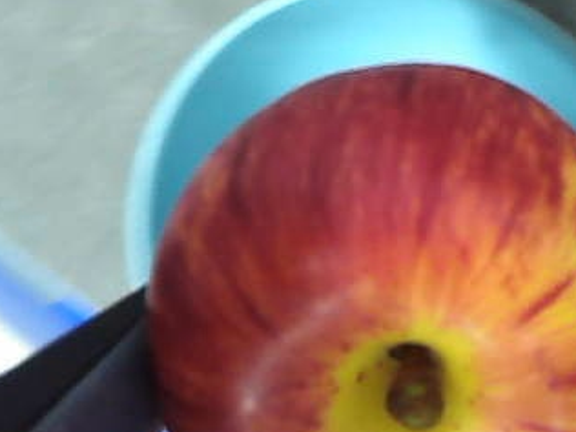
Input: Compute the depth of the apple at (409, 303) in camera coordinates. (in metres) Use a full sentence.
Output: From the viewpoint of this photo, the apple at (409, 303) is 0.095 m away.
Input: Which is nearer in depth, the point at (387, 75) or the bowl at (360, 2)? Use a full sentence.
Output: Of the point at (387, 75) and the bowl at (360, 2), the lower depth value goes to the point at (387, 75).
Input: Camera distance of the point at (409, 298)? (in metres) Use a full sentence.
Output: From the lens, the point at (409, 298) is about 0.094 m away.
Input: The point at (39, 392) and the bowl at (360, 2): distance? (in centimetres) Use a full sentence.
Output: distance from the point at (39, 392) to the bowl at (360, 2) is roughly 10.5 cm
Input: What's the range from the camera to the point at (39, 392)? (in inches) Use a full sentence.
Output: The distance from the camera to the point at (39, 392) is 3.8 in.
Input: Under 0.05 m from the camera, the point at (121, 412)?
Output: nope
